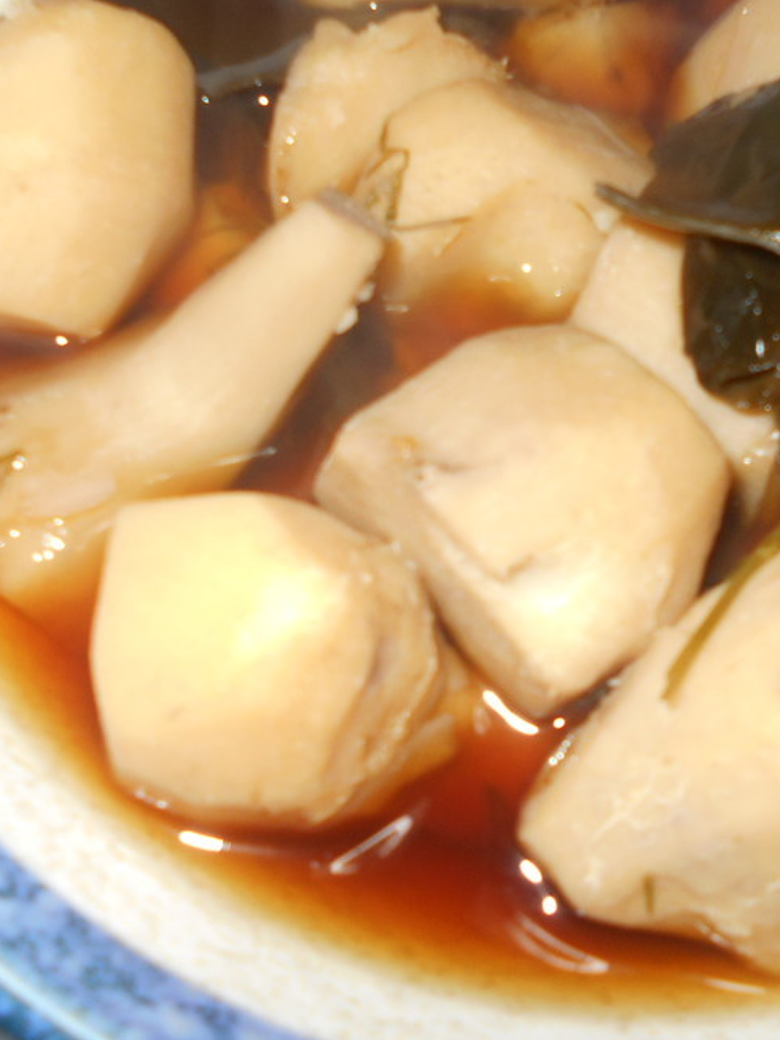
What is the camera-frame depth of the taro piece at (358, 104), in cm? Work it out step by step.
Edges: (274, 213), (487, 54)
Physical span across the view ≈ 3.9 cm
Span in pixels = √((487 - 274)² + (213 - 54)²) = 266 px
Focal length ≈ 1430 px
Depth = focal length · physical span / span in pixels = 1430 · 3.9 / 266 = 21.0 cm
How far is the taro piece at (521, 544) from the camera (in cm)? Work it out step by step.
Edges: (408, 378), (654, 636)
Physical span across the view ≈ 4.3 cm
Span in pixels = √((654 - 408)² + (636 - 378)²) = 356 px
Depth = focal length · physical span / span in pixels = 1430 · 4.3 / 356 = 17.3 cm
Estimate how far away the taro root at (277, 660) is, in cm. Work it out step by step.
Edges: (89, 667), (463, 667)
Physical span across the view ≈ 4.3 cm
Span in pixels = 463 - 89 = 374 px
Depth = focal length · physical span / span in pixels = 1430 · 4.3 / 374 = 16.4 cm
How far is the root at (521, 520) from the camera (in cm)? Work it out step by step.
Edges: (424, 369), (666, 624)
Physical span across the view ≈ 4.3 cm
Span in pixels = √((666 - 424)² + (624 - 369)²) = 352 px
Depth = focal length · physical span / span in pixels = 1430 · 4.3 / 352 = 17.5 cm
